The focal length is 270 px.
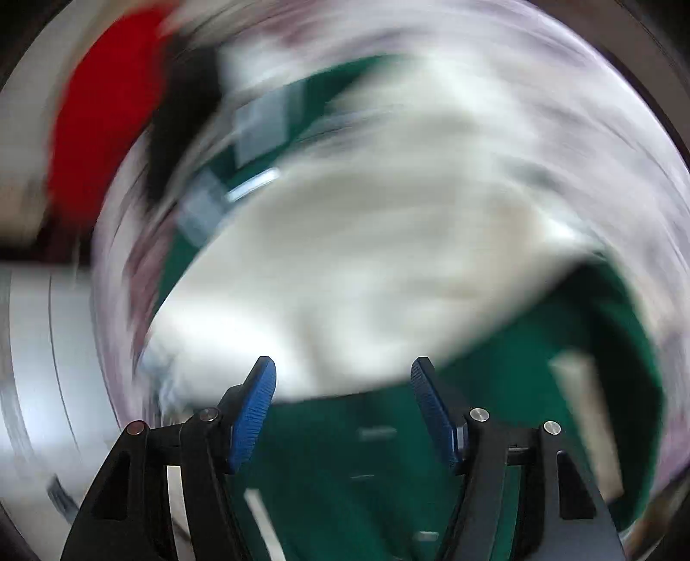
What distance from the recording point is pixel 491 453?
52 mm

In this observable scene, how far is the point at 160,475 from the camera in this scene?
5.2cm

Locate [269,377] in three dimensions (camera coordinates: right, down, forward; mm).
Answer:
(-31, 36, 104)

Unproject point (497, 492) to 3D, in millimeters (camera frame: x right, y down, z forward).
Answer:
(35, 46, 40)

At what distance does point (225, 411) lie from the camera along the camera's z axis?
7.3 centimetres

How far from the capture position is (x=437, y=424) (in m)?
0.076

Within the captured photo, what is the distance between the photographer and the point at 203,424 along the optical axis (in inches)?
2.52

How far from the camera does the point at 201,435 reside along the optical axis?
59 mm

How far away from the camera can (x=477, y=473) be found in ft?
0.154

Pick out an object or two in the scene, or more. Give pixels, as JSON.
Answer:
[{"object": "cream sleeve", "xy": [367, 268]}, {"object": "jacket", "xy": [367, 474]}]

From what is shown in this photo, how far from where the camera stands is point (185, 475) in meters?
0.043
